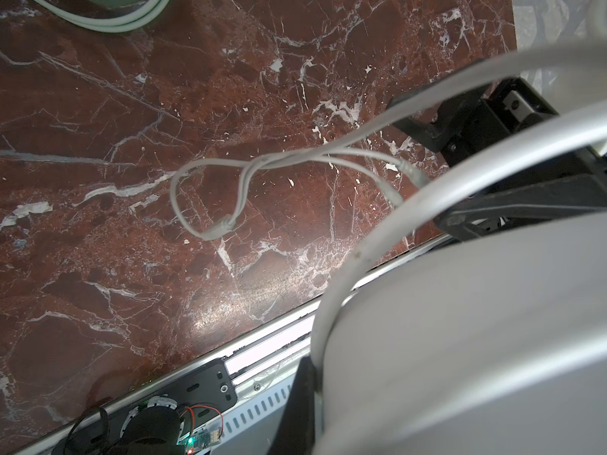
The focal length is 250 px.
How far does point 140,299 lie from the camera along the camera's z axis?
0.347m

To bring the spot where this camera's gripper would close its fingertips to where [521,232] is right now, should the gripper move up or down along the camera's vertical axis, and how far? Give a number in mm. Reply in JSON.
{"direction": "up", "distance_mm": 49}

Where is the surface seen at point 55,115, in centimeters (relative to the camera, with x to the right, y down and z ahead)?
(-27.5, -11.8, 30.8)

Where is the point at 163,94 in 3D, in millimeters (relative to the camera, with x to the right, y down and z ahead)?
(-175, -157, 337)

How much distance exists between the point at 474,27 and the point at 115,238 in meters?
0.715

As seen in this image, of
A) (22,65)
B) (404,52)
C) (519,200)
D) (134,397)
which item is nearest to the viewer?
(519,200)

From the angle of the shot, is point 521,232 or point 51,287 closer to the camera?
point 521,232

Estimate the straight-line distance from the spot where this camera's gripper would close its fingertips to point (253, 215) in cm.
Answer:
30.7

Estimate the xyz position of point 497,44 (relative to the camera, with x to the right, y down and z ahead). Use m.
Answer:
(0.416, -0.366, 0.512)

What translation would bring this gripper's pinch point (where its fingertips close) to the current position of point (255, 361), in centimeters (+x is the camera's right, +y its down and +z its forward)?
(-7.9, 14.2, 30.6)

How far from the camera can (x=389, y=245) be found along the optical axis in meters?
0.066

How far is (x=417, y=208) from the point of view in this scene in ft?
0.198

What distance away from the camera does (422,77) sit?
18.03 inches

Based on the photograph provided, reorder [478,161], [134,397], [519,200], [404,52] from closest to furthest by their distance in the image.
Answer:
[478,161]
[519,200]
[134,397]
[404,52]

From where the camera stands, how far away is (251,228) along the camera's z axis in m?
0.384

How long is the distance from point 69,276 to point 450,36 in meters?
0.702

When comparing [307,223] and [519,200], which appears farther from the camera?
[307,223]

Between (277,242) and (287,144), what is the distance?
140 mm

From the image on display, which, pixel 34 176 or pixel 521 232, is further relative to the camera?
pixel 34 176

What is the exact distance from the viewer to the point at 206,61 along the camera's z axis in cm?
34.9

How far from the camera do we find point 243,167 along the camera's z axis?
37.3cm

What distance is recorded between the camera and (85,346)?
1.094 feet

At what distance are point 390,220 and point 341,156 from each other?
0.374 meters

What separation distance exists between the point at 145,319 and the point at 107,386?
3.38 inches

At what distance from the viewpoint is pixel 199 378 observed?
0.371 m

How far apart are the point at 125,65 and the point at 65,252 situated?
0.717ft

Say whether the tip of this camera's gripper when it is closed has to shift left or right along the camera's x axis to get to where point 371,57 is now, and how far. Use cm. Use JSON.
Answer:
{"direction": "right", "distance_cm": 11.0}
